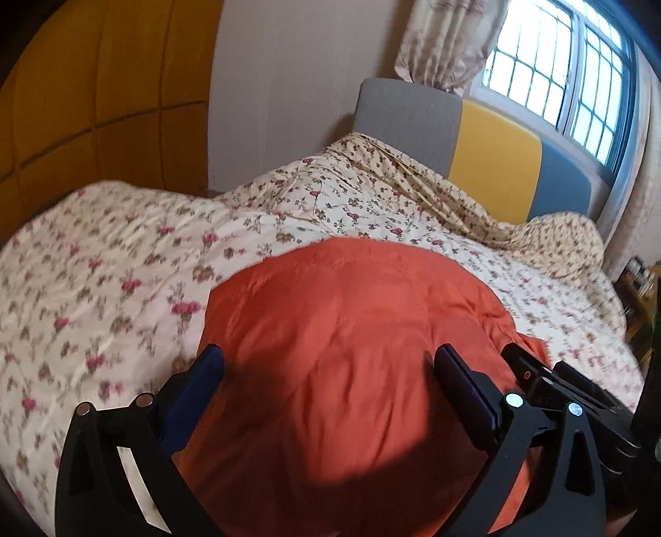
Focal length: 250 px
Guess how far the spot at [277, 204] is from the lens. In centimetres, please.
49.2 centimetres
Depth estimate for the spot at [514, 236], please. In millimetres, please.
727 millimetres
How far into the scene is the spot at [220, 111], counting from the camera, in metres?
1.179 metres
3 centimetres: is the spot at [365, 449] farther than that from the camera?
Yes
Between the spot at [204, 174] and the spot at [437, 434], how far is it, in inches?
69.9 inches
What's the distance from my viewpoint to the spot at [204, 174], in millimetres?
1439 millimetres
